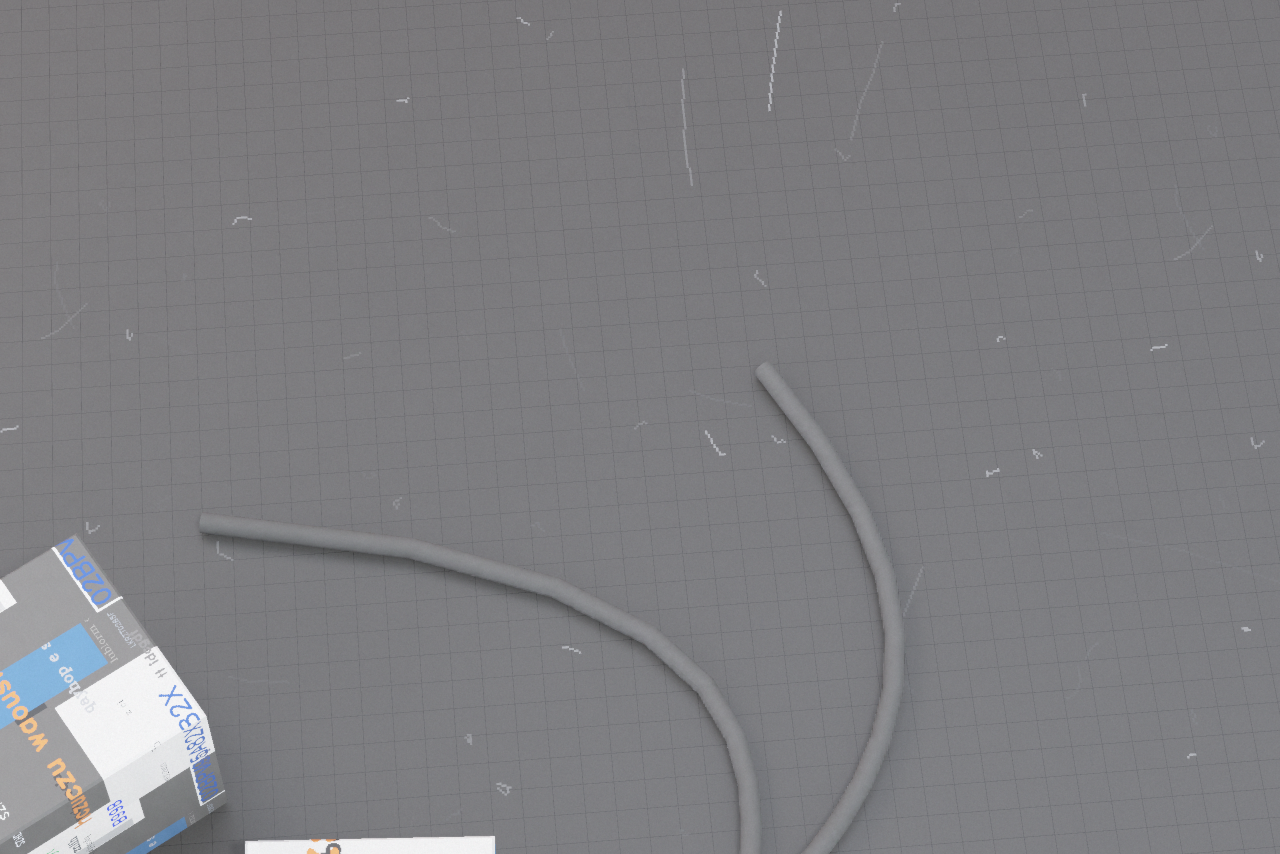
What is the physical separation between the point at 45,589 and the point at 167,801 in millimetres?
71

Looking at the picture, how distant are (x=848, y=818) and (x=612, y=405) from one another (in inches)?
6.21

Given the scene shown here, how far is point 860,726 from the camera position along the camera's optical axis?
1016 millimetres

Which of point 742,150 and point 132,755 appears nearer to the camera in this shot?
point 132,755

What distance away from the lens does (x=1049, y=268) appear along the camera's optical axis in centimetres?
109.2

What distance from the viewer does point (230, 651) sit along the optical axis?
102.4 cm

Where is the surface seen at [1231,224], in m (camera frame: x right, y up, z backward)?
(0.193, 0.066, -1.101)

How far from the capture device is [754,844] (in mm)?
991

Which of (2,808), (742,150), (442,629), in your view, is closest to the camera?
(2,808)

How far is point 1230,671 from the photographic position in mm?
1026

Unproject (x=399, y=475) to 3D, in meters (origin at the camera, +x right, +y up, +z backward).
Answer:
(-0.075, -0.015, -1.053)

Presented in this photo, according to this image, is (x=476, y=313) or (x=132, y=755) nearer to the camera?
(x=132, y=755)

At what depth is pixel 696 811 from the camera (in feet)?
3.287

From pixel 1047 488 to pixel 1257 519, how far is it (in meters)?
0.066

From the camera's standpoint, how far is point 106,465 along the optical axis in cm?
105.4

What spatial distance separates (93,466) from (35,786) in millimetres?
149

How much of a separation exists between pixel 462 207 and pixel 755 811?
23.1cm

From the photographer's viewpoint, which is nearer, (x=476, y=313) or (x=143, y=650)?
(x=143, y=650)

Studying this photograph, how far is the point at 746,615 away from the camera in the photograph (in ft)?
3.387

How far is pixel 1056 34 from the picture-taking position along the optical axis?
113.6 cm

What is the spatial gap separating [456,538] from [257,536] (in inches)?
2.41

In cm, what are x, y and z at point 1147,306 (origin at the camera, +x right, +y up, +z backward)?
(16.3, 3.9, -108.6)

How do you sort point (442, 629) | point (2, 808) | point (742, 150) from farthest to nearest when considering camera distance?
point (742, 150) → point (442, 629) → point (2, 808)
